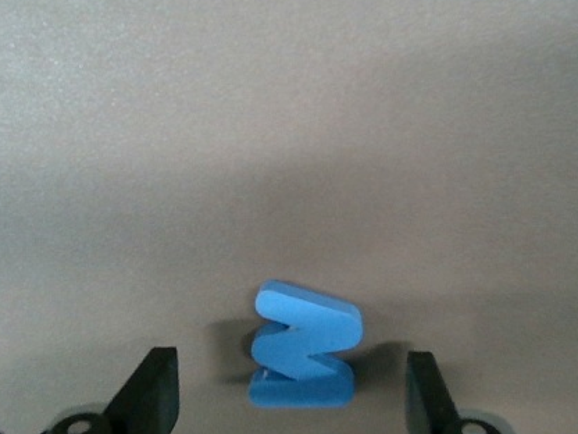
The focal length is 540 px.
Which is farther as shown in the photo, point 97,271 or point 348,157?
point 97,271

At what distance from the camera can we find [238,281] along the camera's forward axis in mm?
163

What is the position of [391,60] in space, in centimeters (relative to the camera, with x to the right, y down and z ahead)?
(2.7, -4.1, 13.9)

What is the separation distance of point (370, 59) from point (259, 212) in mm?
53

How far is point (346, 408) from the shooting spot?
170 mm

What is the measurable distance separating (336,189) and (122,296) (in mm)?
74

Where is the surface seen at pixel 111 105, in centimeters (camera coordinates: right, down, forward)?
(-5.0, -3.2, 15.3)

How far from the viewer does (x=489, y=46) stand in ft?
0.441

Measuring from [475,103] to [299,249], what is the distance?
6.4 centimetres

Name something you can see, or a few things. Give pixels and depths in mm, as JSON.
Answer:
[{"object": "blue zigzag letter", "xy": [304, 345], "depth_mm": 159}]

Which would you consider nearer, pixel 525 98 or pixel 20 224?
pixel 525 98

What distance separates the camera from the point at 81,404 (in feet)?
0.599

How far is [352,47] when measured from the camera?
0.140 m

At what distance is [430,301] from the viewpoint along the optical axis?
0.156 metres

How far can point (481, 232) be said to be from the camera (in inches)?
5.85

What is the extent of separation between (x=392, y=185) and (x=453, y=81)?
0.033 metres

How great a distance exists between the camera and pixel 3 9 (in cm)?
15.0
